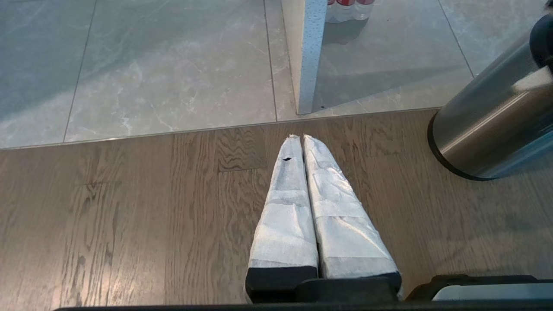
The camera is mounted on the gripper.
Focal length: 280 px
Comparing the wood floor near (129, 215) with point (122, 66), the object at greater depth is point (122, 66).
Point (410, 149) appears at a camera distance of 77 centimetres.
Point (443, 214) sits 70 centimetres from the camera.
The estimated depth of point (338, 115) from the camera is 81 centimetres.
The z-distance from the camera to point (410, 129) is 79 centimetres.
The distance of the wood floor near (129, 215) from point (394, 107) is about 78 centimetres.
